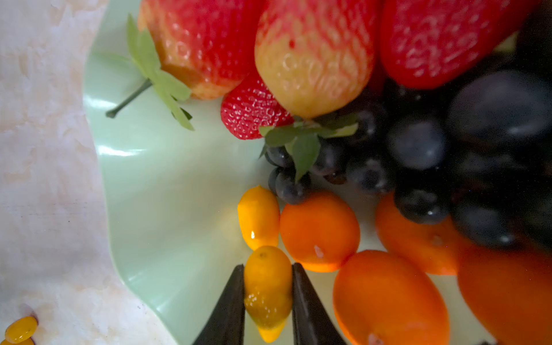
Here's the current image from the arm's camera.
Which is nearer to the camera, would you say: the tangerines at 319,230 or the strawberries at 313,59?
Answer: The strawberries.
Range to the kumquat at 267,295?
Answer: 7.9 cm.
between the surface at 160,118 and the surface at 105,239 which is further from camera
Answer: The surface at 105,239.
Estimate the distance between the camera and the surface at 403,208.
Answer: 7.6 cm.
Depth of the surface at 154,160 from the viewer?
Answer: 10.1 cm.
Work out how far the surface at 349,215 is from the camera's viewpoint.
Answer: 9.9 cm.
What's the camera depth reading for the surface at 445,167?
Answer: 6.4 cm.
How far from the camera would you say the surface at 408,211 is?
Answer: 7.5 cm.
